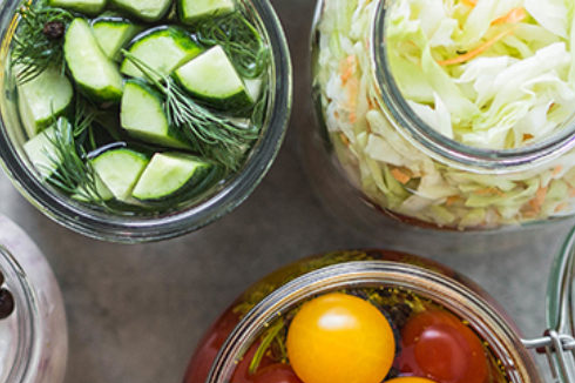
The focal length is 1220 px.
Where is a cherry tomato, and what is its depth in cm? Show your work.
Position in the image: (339, 345)
Edge pixels: (292, 320), (390, 369)
Span in pixels = sqrt((390 - 292)^2 + (369 - 320)^2) = 110 px
Physical span ≈ 2.8 cm
Distance = focal length * physical span / span in pixels = 1220 * 2.8 / 110 = 31.1 cm
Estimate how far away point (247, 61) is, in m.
0.33
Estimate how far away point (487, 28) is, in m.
0.32
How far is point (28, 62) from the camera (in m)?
0.33
